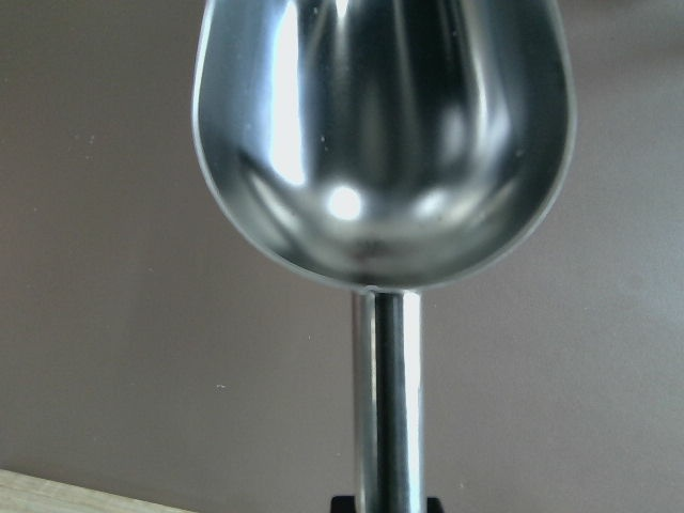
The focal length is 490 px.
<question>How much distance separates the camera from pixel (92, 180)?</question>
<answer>around 32.2 cm</answer>
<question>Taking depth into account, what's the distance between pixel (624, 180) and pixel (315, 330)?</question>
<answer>around 24.7 cm</answer>
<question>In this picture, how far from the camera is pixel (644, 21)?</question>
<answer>around 34.9 cm</answer>
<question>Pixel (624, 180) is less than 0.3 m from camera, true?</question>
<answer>no</answer>
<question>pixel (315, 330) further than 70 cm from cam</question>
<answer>no</answer>
